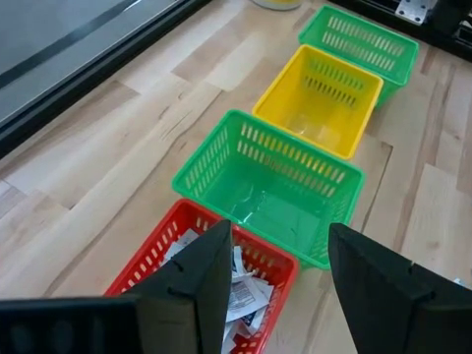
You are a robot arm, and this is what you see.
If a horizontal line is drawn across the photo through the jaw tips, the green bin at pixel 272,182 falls above it.
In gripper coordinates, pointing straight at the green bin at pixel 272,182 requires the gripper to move down.
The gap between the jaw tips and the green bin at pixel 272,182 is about 24.6 cm.
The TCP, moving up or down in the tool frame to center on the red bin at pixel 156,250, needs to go 8.4 cm down.
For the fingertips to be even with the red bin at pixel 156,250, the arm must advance 12.3 cm.
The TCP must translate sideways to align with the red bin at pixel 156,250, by 8.9 cm left.
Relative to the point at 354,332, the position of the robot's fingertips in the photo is higher.
